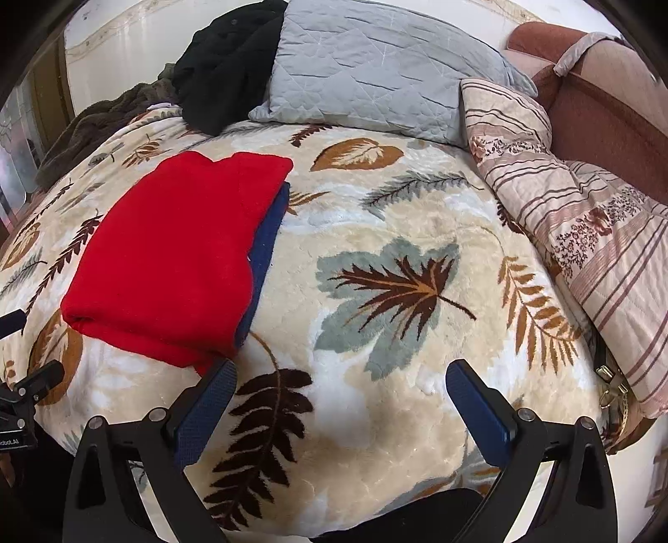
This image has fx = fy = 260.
Operator: Relative to the camera, is the surface at x=314, y=261 nearer than the surface at x=342, y=491? True or false?
Robot: False
Operator: What's farther from the viewpoint: the surface at x=419, y=273 or the surface at x=257, y=473? Reply in plain English.
Robot: That's the surface at x=419, y=273.
Operator: Depth to the blanket located at x=397, y=272, please. Reply in plain English.
Robot: About 9.1 in.
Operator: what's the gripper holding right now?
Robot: Nothing, the jaws are open and empty.
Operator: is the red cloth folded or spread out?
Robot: It's folded, lying flat on the bed.
Operator: Is the grey quilted pillow located at x=376, y=75 more distant from the camera than 7 in? True or false?
Robot: True
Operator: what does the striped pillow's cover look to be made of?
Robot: Woven fabric
